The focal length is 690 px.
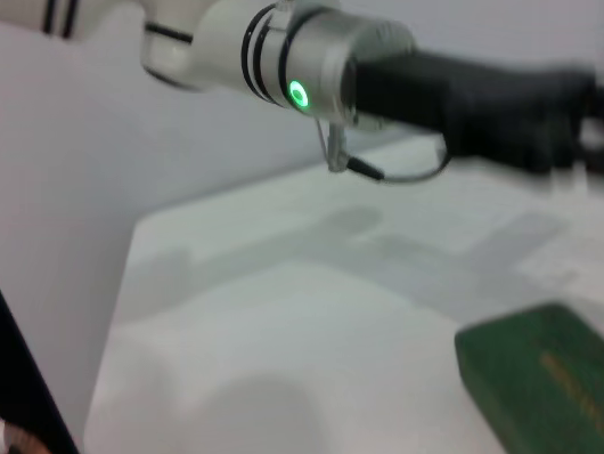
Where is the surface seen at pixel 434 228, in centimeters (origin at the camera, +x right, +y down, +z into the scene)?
(11.0, 0.1, 57.0)

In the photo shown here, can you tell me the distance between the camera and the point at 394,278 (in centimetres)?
51.2

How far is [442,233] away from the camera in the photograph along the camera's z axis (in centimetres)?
56.1

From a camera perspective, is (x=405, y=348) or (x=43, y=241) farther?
(x=43, y=241)

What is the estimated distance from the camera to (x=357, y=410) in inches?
15.44

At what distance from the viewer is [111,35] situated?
0.682 metres

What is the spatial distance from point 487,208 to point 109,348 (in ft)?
1.063

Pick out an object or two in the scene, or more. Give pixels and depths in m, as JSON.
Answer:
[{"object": "case", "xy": [561, 404], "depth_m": 0.338}]

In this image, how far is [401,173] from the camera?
694mm

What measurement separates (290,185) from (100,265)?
0.765 ft

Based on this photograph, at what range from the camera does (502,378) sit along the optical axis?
0.363 meters

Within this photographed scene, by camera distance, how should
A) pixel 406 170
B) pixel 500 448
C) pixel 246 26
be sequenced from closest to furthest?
1. pixel 500 448
2. pixel 246 26
3. pixel 406 170

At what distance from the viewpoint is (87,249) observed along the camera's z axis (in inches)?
30.12

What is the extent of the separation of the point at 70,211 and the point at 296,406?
436 mm

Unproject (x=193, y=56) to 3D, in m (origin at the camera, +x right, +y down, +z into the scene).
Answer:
(-0.070, -0.110, 0.446)

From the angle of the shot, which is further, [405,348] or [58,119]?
[58,119]

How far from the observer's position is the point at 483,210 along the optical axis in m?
0.580

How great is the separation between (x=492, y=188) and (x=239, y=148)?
0.929ft
